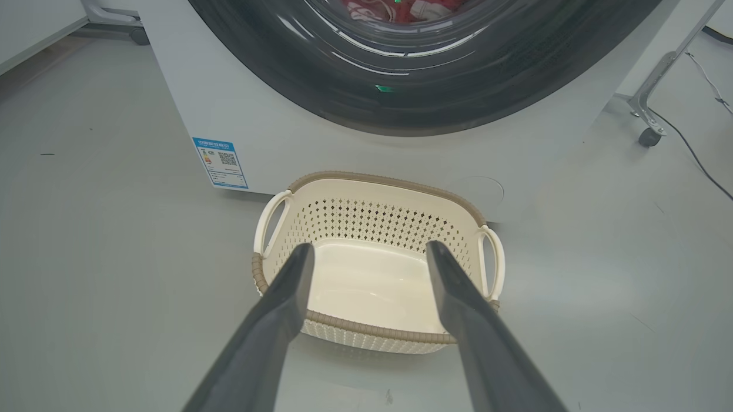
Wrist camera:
If I'm looking through this camera, how far away is the glossy black washing machine door located at 401,99 in cm? No need to be exact. Write "None" for anything that's not in the picture. 31 centimetres.
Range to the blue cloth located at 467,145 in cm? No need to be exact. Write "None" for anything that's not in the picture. None
For this image, determine the depth of the point at 370,114. [cm] No need to be exact. 32 centimetres.
Tell me the distance from the viewpoint to the wheeled metal stand leg located at 642,101. [cm] No need to be exact. Write "None" for anything that's not in the picture. 80 centimetres.
What's the camera's distance to the point at 304,40 in cm? No need to be exact. 28 centimetres.
